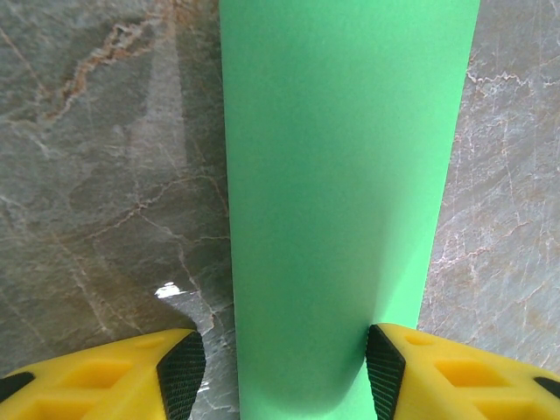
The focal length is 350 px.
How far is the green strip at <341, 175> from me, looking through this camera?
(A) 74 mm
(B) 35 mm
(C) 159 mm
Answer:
A
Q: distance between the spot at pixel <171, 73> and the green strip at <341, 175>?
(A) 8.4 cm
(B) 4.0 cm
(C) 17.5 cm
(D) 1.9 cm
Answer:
B
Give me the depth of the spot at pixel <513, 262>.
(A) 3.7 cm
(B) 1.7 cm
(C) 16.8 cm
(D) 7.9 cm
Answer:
C
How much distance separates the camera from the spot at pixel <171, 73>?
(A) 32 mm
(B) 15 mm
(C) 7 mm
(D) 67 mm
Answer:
D
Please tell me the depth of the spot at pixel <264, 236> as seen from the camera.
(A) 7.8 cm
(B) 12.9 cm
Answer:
A
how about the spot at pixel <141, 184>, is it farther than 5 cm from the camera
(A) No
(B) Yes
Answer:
B
